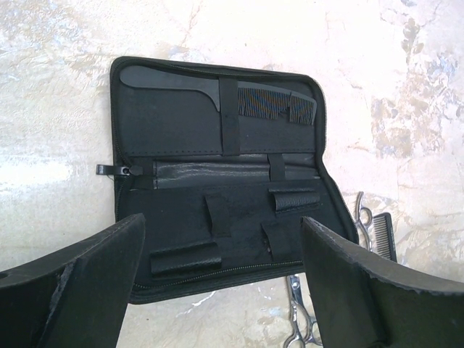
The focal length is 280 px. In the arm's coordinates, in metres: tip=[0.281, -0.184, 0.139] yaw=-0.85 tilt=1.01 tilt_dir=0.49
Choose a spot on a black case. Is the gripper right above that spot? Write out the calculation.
Black case: at (222, 183)
Where the gripper would land: (185, 219)
Error right in the picture ≈ 0.039 m
Error up in the picture ≈ 0.034 m
Picture right, in the arm's axes = (cos(yaw), sin(yaw)) = (cos(-0.85), sin(-0.85)) = (0.660, -0.751)
Picture up, in the arm's axes = (-sin(yaw), cos(yaw)) = (0.751, 0.660)
Move = error right * picture right + error up * picture up = 0.039 * (0.660, -0.751) + 0.034 * (0.751, 0.660) = (0.051, -0.007) m
Goal = tip + move = (0.281, -0.184) + (0.051, -0.007) = (0.332, -0.191) m
Distance to move = sqrt(0.051^2 + (-0.007)^2) = 0.051 m
Lined up (within 0.02 m)? 0.051 >= 0.02, so no
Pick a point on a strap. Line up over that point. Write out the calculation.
Strap: at (228, 85)
Where the gripper would land: (185, 219)
Error right in the picture ≈ 0.040 m
Error up in the picture ≈ 0.131 m
Picture right, in the arm's axes = (cos(yaw), sin(yaw)) = (cos(-0.85), sin(-0.85)) = (0.660, -0.751)
Picture up, in the arm's axes = (-sin(yaw), cos(yaw)) = (0.751, 0.660)
Move = error right * picture right + error up * picture up = 0.040 * (0.660, -0.751) + 0.131 * (0.751, 0.660) = (0.125, 0.056) m
Goal = tip + move = (0.281, -0.184) + (0.125, 0.056) = (0.406, -0.128) m
Distance to move = sqrt(0.125^2 + 0.056^2) = 0.137 m
Already lined up (within 0.02 m)? 0.137 >= 0.02, so no
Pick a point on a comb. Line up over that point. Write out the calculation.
Comb: at (382, 220)
Where the gripper would land: (185, 219)
Error right in the picture ≈ 0.257 m
Error up in the picture ≈ -0.005 m
Picture right, in the arm's axes = (cos(yaw), sin(yaw)) = (cos(-0.85), sin(-0.85)) = (0.660, -0.751)
Picture up, in the arm's axes = (-sin(yaw), cos(yaw)) = (0.751, 0.660)
Move = error right * picture right + error up * picture up = 0.257 * (0.660, -0.751) + (-0.005) * (0.751, 0.660) = (0.166, -0.196) m
Goal = tip + move = (0.281, -0.184) + (0.166, -0.196) = (0.447, -0.380) m
Distance to move = sqrt(0.166^2 + (-0.196)^2) = 0.257 m
Already lined up (within 0.02 m)? 0.257 >= 0.02, so no
